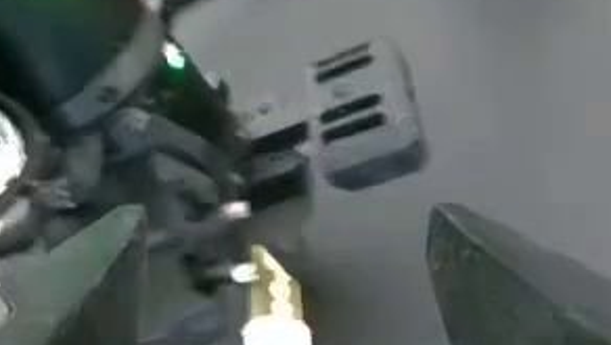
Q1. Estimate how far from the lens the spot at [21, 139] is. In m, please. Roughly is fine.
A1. about 0.19 metres

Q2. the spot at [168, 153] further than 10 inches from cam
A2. no

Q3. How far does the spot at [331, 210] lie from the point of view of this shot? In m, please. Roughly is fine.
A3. about 0.34 metres

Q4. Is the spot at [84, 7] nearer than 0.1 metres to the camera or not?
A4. no

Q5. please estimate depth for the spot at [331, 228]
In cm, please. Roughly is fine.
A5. about 33 centimetres

